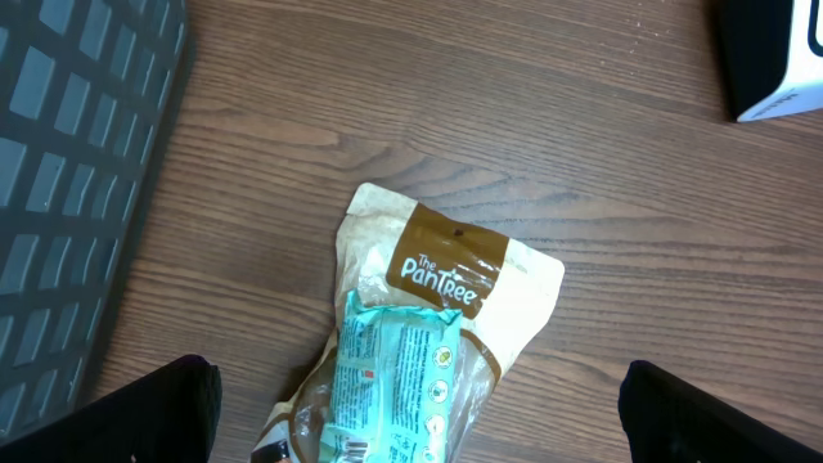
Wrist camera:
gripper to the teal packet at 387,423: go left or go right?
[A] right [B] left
B
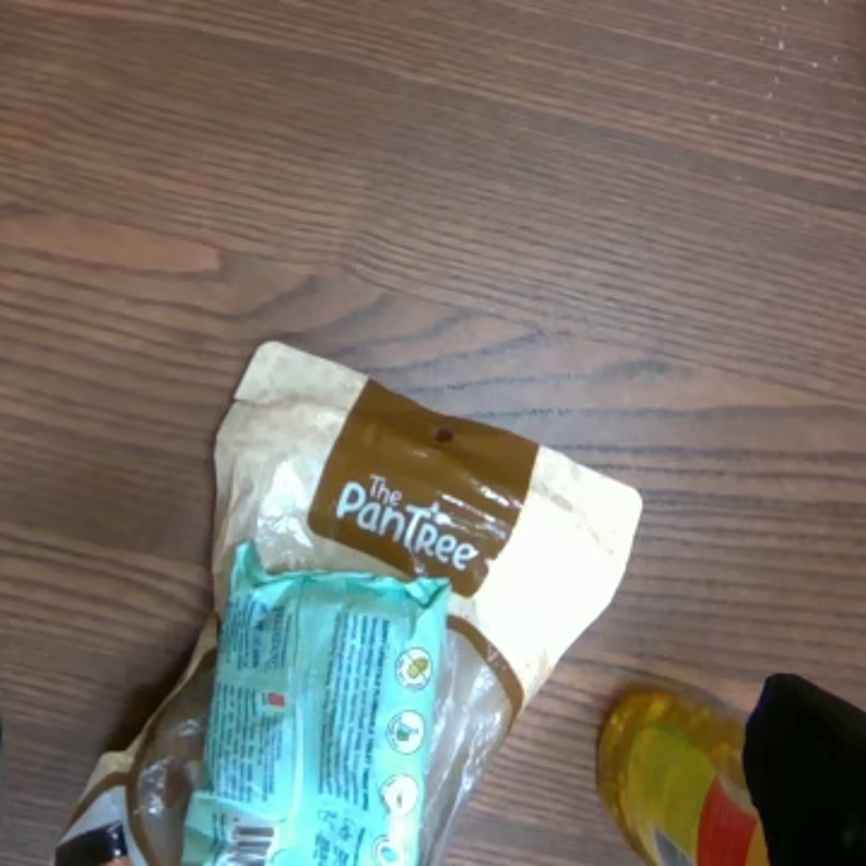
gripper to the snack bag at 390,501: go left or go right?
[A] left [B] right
B
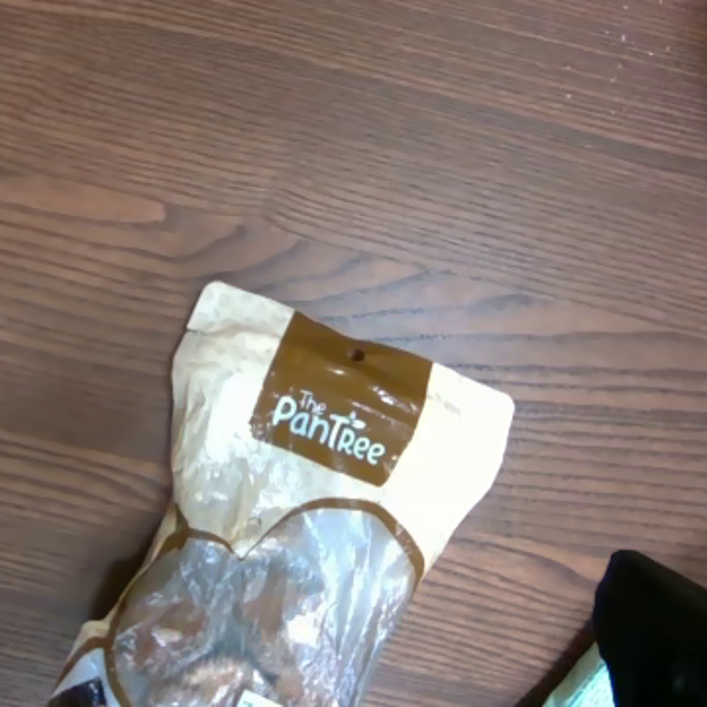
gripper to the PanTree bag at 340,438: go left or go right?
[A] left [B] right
B
